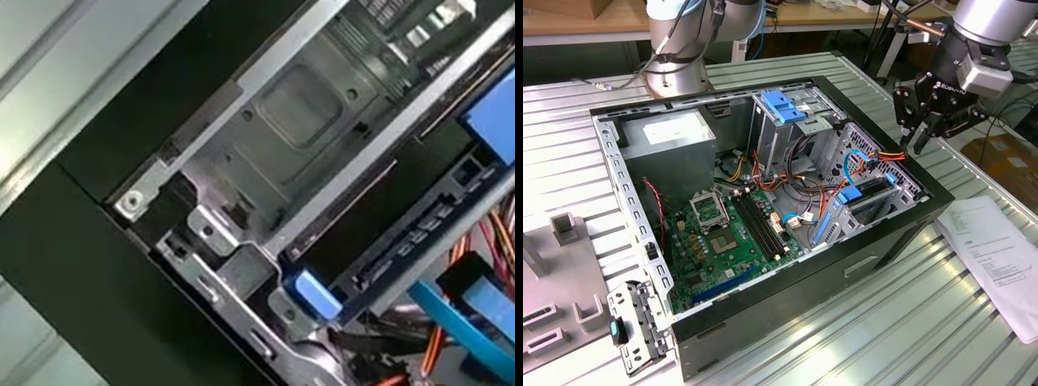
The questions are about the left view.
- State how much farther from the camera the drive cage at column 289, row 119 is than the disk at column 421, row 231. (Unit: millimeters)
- 147 mm.
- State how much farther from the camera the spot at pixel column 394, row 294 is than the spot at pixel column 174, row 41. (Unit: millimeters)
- 31 mm.
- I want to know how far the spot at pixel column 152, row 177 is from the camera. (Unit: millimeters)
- 191 mm.
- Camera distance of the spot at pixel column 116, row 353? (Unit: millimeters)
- 188 mm.
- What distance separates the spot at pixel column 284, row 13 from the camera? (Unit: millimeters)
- 182 mm.
